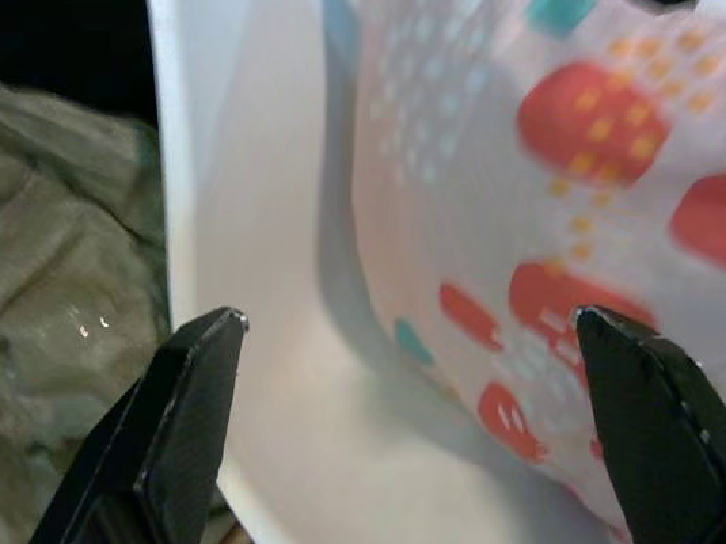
Estimate the camera's range to the surface at [110, 467]. Reply in plain English.

The distance between the lens and the surface at [110, 467] is 6.9 centimeters.

What's the distance from my viewpoint to the surface at [105, 198]? Reply in plain English.

Along the camera's viewing axis, the surface at [105, 198] is 42.0 centimeters out.

Of the surface at [536, 254] and the surface at [586, 147], which has the smaller depth? Reply in plain English.

The nearer to the camera, of the surface at [536, 254] and the surface at [586, 147], is the surface at [586, 147].

